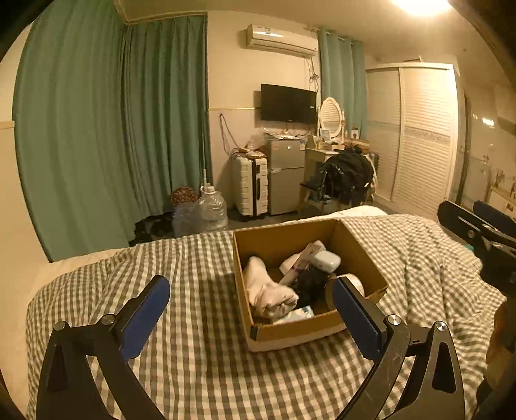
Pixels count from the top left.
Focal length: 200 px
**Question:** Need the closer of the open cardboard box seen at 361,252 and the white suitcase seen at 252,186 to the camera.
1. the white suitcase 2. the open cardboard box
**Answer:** 2

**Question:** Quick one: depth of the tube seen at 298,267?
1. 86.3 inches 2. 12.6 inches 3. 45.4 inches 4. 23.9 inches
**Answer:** 2

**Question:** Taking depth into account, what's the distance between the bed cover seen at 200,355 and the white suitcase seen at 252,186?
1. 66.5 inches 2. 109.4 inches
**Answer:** 1

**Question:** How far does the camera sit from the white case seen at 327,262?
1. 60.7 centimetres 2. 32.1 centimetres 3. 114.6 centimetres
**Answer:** 2

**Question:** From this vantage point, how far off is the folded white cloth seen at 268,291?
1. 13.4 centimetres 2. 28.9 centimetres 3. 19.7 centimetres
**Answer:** 2

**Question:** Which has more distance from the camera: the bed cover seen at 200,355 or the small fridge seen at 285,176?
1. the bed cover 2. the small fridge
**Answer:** 2

